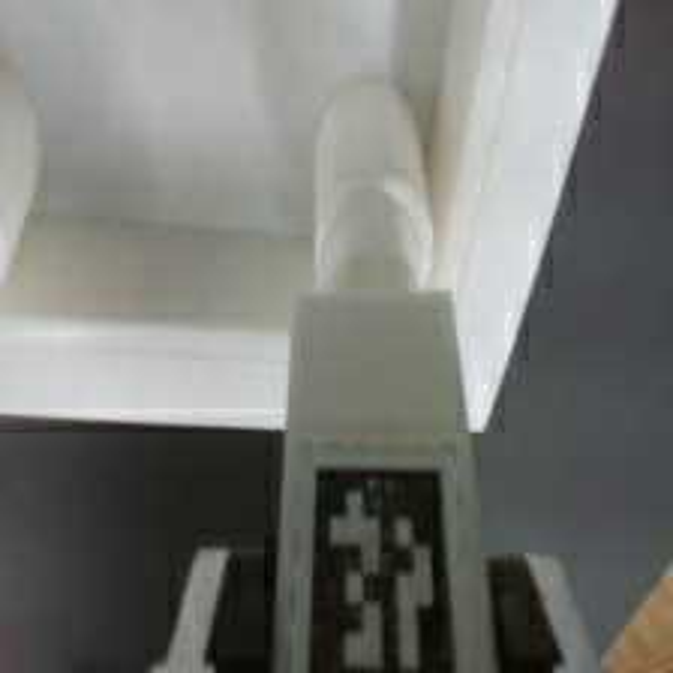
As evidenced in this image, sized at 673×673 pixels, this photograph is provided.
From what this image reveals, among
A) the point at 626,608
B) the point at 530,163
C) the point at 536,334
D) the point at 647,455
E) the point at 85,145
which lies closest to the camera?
the point at 530,163

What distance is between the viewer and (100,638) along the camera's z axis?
29.1 centimetres

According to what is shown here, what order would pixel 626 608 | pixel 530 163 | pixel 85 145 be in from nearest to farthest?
1. pixel 530 163
2. pixel 85 145
3. pixel 626 608

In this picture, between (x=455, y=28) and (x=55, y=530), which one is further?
(x=55, y=530)

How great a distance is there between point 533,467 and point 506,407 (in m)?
0.033

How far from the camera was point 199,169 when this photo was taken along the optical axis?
0.490 feet

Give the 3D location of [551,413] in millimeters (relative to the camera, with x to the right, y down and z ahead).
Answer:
(94, 21, 213)

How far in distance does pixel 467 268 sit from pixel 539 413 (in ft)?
0.319

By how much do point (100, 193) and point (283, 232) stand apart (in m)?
0.058

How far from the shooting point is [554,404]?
21.0 cm

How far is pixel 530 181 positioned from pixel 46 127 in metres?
0.138

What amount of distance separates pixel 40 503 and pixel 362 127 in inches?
7.64

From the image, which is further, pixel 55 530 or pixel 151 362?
pixel 55 530

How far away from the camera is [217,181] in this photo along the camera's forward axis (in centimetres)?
15.1

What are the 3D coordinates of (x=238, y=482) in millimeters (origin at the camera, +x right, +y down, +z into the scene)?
(-49, 41, 227)

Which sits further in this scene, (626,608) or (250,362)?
(626,608)

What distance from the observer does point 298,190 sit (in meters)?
0.154

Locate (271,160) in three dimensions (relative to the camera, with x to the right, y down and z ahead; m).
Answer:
(-0.022, -0.030, 0.149)

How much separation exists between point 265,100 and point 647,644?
7.178ft

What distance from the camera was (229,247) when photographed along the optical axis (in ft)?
0.515

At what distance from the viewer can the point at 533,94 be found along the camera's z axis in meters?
0.113

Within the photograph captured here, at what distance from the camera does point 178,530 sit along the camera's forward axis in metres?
0.242

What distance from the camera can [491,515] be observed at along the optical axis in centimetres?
24.7
